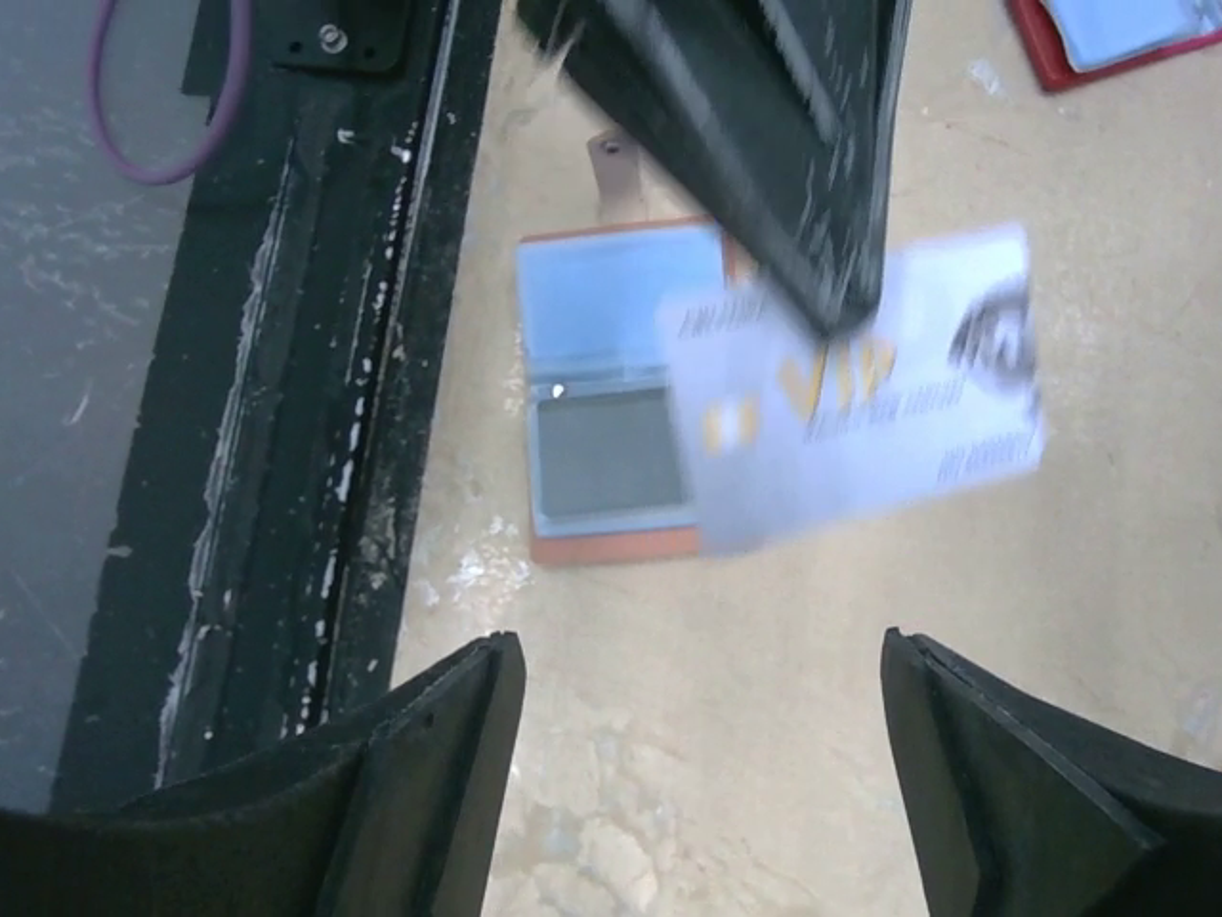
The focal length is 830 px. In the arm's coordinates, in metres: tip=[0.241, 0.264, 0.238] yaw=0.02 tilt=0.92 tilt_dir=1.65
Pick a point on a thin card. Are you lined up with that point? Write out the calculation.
Thin card: pixel (842, 430)
Spot straight below the gripper: (736, 640)
Gap right in the picture ≈ 0.029 m
Gap up in the picture ≈ 0.047 m
Picture right, in the arm's axes = (cos(yaw), sin(yaw)) = (cos(0.02), sin(0.02)) = (1.000, 0.020)
Picture up, in the arm's axes = (-sin(yaw), cos(yaw)) = (-0.020, 1.000)
Move = gap right * picture right + gap up * picture up = 0.029 * (1.000, 0.020) + 0.047 * (-0.020, 1.000) = (0.028, 0.048) m
Target = tip + move = (0.241, 0.264) + (0.028, 0.048) = (0.269, 0.312) m
Length of the move = sqrt(0.028^2 + 0.048^2) = 0.056 m
Lined up (within 0.02 m)? 0.056 >= 0.02, so no
